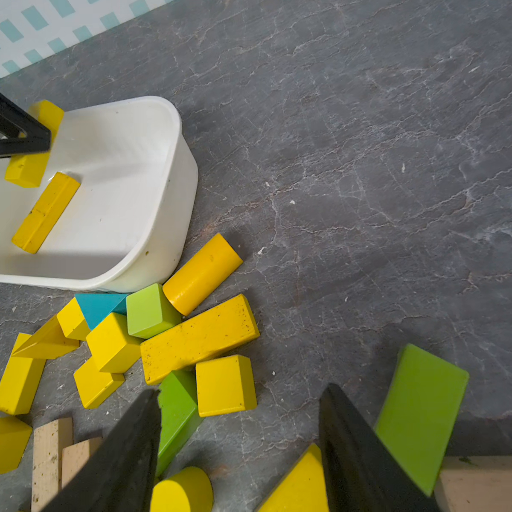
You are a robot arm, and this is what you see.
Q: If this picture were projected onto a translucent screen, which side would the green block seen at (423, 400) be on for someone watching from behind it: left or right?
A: left
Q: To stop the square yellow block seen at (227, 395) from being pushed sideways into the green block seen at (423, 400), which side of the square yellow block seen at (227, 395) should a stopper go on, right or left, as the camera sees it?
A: right
